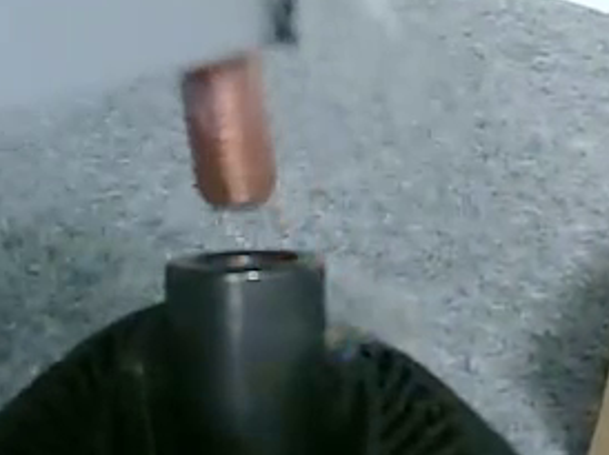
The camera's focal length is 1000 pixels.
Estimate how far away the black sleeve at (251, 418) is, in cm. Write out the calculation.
Actual size: about 1.7 cm
Edge pixels: (179, 422), (332, 415)
Size in the image = sqrt((332 - 179)^2 + (422 - 415)^2) = 153 px
Distance = focal length * actual size / size in the image = 1000 * 1.7 / 153 = 11.1 cm
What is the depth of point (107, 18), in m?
0.081
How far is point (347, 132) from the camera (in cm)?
42.3
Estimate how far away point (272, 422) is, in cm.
10.9
